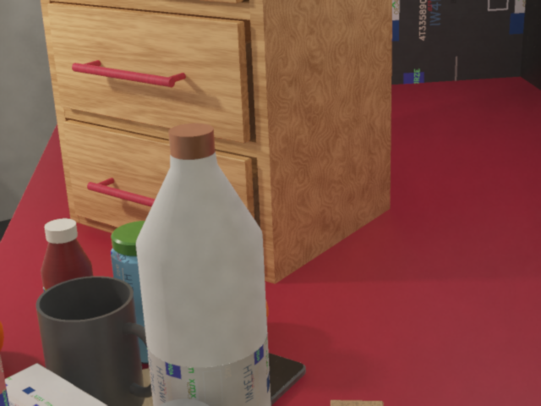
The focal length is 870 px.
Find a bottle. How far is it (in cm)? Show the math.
Position in the image: (203, 283)
Opposite edges: (139, 269), (263, 262)
Span in pixels = √((263 − 139)² + (269 − 262)²) = 124 px
Physical span ≈ 8.5 cm
Distance = focal length × physical span ÷ span in pixels = 870 × 8.5 ÷ 124 = 59.6 cm
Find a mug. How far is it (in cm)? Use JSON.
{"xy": [94, 342], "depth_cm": 76.2}
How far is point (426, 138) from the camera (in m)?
1.536
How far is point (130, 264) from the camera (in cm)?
84.4
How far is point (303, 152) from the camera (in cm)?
104.0
